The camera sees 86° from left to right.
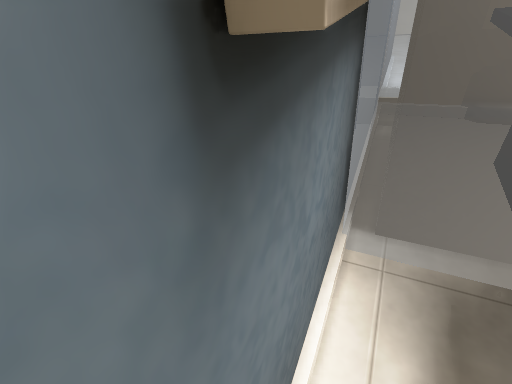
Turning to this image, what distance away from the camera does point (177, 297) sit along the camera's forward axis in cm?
20.3

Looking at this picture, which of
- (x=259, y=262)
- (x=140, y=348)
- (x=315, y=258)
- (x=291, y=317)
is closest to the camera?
(x=140, y=348)

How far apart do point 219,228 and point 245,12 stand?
161 mm

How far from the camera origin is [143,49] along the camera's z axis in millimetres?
139

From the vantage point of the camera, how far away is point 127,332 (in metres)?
0.163

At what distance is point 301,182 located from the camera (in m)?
0.476

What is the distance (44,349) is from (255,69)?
0.242 m

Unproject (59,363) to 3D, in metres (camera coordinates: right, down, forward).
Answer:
(-0.091, 0.079, 0.127)

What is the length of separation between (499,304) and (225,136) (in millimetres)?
1227

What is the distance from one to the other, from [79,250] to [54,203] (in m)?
0.026

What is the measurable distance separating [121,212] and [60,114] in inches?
2.15

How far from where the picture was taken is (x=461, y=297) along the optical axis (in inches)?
39.23

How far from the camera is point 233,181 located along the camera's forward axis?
0.822ft

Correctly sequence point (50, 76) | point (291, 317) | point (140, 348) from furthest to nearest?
1. point (291, 317)
2. point (140, 348)
3. point (50, 76)

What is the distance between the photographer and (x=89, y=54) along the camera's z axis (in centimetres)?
11.5

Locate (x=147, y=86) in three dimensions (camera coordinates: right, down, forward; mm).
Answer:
(-57, -56, 145)

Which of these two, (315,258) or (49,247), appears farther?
(315,258)

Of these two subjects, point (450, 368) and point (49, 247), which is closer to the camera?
point (49, 247)

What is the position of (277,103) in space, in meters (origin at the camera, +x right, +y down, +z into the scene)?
(0.025, -0.101, 0.314)

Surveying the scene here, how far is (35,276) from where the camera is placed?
0.111m

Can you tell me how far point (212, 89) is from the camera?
19.7cm

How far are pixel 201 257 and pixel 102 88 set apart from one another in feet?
0.470

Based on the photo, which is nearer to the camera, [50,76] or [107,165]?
[50,76]
